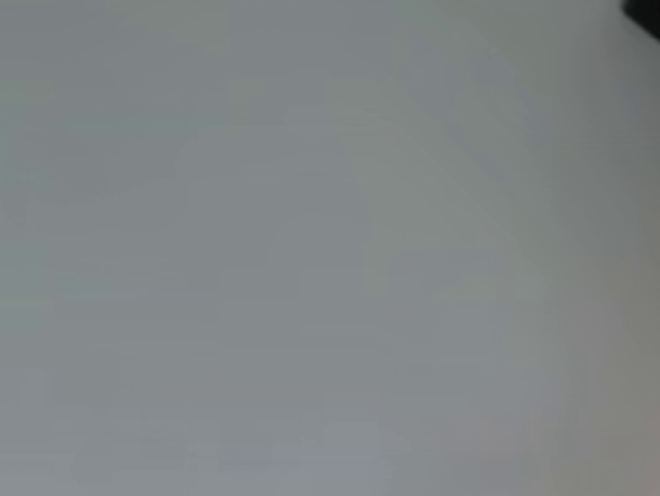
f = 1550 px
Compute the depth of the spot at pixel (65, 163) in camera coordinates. 249 millimeters.
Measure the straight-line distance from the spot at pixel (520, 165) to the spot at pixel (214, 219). 50 millimeters.
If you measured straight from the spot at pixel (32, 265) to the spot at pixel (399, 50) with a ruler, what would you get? 70 millimeters.
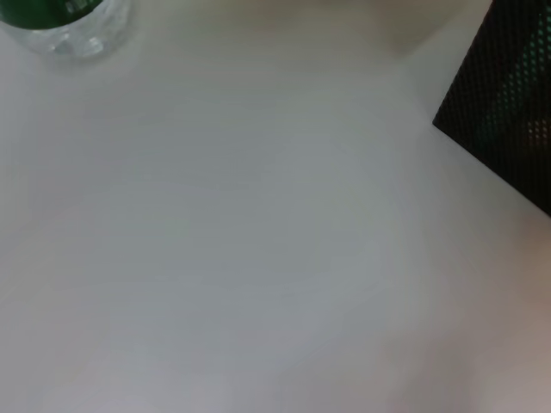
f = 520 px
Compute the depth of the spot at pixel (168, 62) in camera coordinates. 239 millimeters.
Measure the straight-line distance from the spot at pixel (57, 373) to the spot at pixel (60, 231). 56 millimeters.
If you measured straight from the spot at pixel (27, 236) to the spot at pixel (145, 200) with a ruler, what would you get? 49 millimeters.
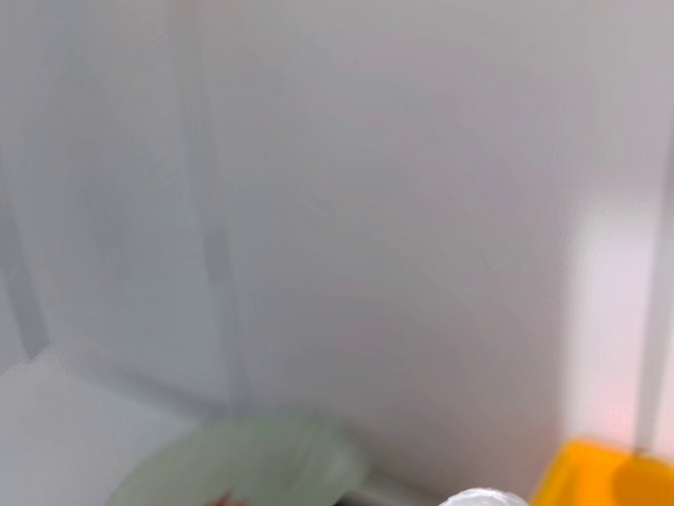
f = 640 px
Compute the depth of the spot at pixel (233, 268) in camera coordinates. 561 millimeters.
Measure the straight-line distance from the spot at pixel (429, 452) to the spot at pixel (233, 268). 230 millimeters.
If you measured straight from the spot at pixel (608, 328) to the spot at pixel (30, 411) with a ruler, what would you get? 628 millimeters.
